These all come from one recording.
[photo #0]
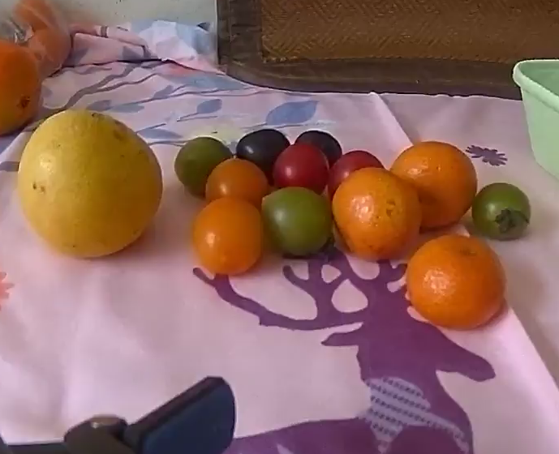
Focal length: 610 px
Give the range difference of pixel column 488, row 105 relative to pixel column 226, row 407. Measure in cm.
28.5 centimeters.
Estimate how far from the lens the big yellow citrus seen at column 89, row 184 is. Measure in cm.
22.9 centimeters.
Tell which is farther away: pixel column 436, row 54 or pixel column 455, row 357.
Pixel column 436, row 54.
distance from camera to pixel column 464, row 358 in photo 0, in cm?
21.2 centimeters.
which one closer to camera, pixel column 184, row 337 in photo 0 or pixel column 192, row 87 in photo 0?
Pixel column 184, row 337 in photo 0.
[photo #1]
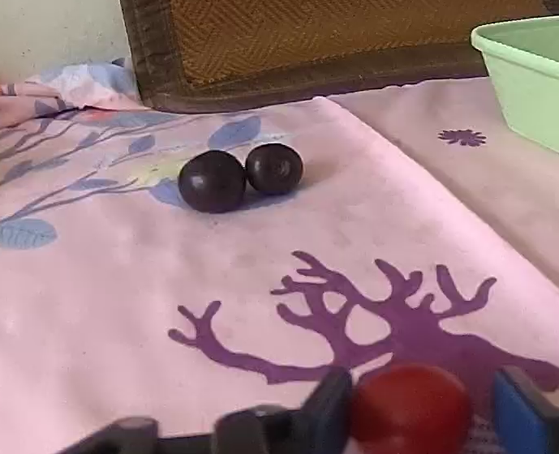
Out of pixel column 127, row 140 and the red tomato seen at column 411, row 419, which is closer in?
The red tomato seen at column 411, row 419.
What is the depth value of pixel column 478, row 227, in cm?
21.9 centimeters.
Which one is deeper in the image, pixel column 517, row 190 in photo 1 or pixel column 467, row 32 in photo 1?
Pixel column 467, row 32 in photo 1.
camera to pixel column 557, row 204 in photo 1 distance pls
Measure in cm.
24.4 centimeters.
